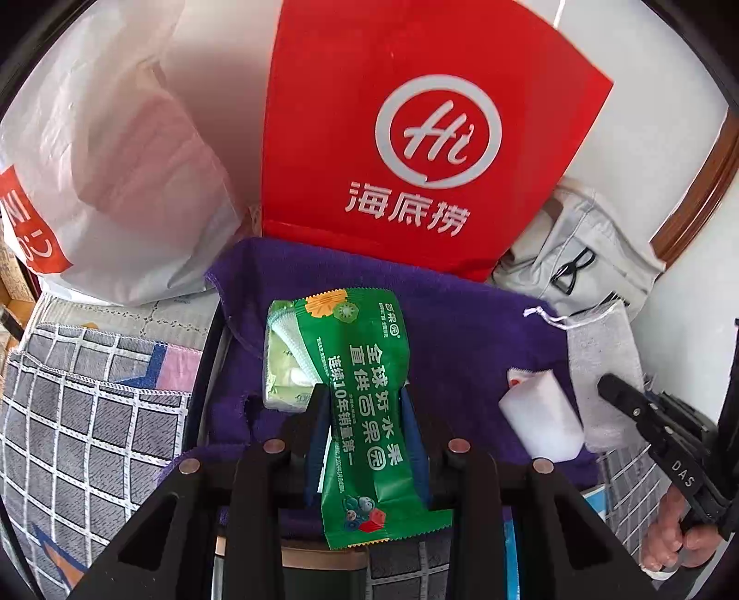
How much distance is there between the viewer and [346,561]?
0.10m

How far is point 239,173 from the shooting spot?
0.707ft

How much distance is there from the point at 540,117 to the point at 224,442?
29.8 centimetres

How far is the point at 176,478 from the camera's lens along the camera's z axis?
0.06 m

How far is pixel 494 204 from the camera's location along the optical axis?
0.636 ft

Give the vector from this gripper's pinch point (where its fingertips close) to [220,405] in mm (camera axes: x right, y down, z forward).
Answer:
(-93, 19, 30)

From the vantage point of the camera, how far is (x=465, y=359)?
0.25 metres

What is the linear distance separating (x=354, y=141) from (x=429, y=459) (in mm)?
177

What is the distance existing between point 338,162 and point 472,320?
0.19m

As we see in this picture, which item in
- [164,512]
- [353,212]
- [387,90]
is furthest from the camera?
[353,212]

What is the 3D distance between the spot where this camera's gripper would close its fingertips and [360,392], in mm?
14

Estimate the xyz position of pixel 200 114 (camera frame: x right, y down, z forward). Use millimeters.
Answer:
(-162, -203, 187)

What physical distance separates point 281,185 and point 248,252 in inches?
2.31

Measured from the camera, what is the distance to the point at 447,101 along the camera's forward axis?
12.8cm

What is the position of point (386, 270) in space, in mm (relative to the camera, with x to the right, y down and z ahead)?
(18, -43, 239)

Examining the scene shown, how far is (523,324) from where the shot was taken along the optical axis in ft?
0.91

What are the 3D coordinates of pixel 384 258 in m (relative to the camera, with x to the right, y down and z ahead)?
(0.017, -0.055, 0.243)

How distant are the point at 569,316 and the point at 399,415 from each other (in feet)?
0.99

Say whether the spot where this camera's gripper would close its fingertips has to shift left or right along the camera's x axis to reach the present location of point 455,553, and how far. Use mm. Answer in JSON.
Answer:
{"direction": "right", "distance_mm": 20}

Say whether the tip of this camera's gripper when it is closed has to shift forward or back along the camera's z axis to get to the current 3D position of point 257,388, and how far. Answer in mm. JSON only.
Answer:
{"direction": "forward", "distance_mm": 49}

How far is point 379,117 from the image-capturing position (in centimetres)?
14.1

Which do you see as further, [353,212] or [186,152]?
[353,212]

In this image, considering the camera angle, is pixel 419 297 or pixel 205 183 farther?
pixel 419 297

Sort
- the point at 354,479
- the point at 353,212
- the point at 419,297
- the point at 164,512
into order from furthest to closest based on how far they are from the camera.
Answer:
1. the point at 419,297
2. the point at 353,212
3. the point at 354,479
4. the point at 164,512

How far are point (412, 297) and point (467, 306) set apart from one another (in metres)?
0.06

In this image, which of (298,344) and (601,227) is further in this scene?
(601,227)

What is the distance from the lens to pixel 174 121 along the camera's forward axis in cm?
11.0
